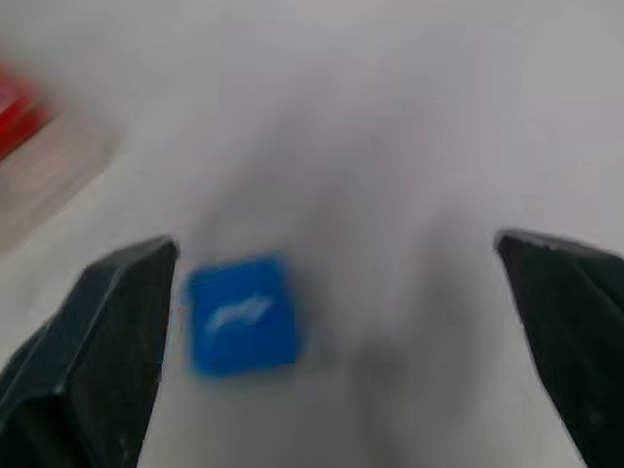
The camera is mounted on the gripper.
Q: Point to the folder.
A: not found
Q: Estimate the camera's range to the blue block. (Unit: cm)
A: 13 cm
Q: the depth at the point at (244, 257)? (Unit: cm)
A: 15 cm
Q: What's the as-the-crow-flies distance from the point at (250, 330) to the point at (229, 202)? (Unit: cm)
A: 5 cm
